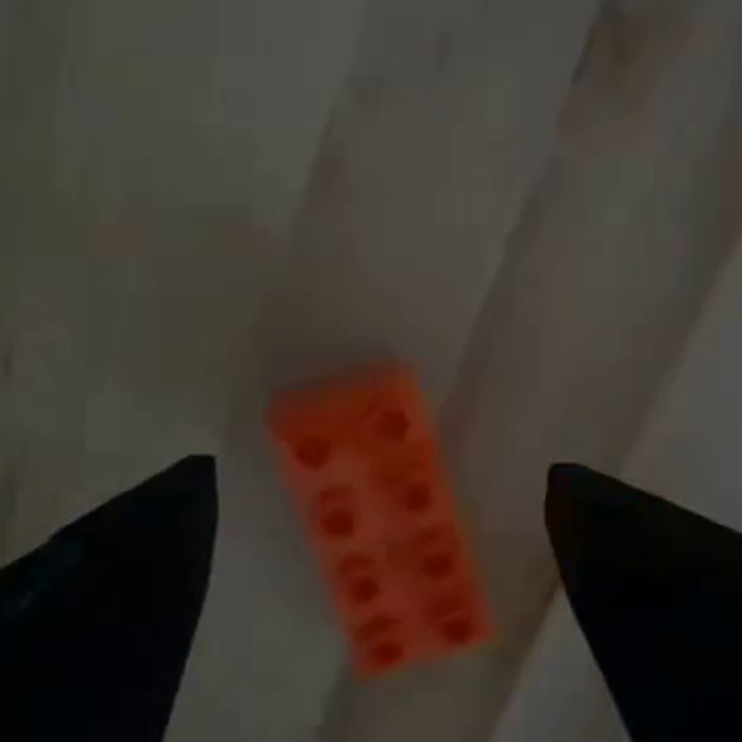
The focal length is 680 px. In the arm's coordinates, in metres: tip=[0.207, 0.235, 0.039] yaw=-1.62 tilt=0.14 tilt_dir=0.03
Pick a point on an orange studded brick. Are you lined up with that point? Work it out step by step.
Orange studded brick: pixel (350, 427)
Going straight down, the gripper lands at: (377, 420)
Error right in the image ≈ -0.006 m
Error up in the image ≈ -0.001 m
Image right, in the arm's axes = (cos(yaw), sin(yaw)) = (cos(-1.62), sin(-1.62)) = (-0.049, -0.999)
Image up, in the arm's axes = (-sin(yaw), cos(yaw)) = (0.999, -0.049)
Move = error right · image right + error up · image up = -0.006 · (-0.049, -0.999) + (-0.001) · (0.999, -0.049) = (-0.001, 0.006) m
Target = tip + move = (0.207, 0.235) + (-0.001, 0.006) = (0.206, 0.241) m
Distance to move = √((-0.001)² + 0.006²) = 0.006 m
Lined up (within 0.02 m)? 0.006 < 0.02, so yes
